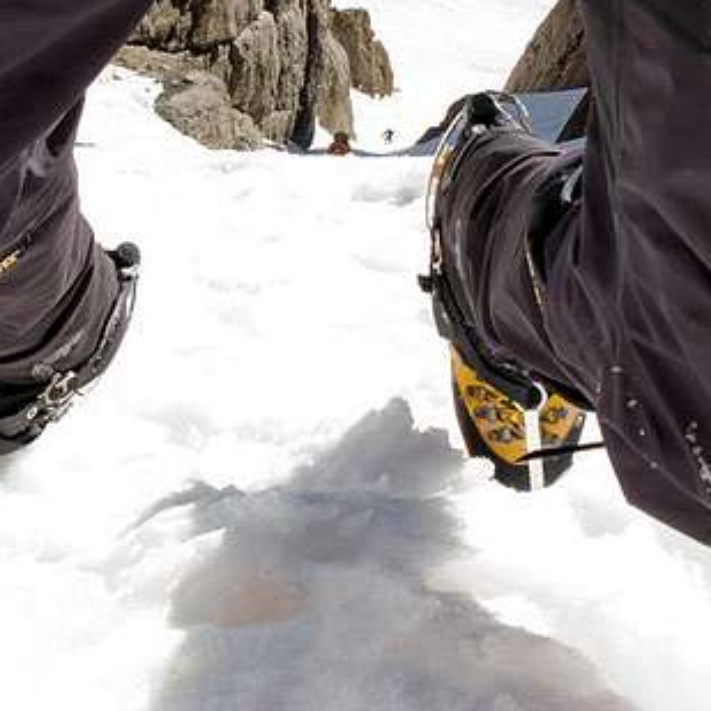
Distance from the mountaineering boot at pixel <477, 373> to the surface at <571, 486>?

10.1 centimeters

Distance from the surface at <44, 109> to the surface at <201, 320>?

30.8 centimeters

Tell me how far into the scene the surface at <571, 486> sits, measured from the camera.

113.6 centimeters

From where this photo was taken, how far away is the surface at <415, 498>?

113.8 centimeters

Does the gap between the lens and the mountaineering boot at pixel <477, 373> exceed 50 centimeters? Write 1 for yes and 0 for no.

1

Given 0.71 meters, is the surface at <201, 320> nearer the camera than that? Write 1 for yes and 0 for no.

0

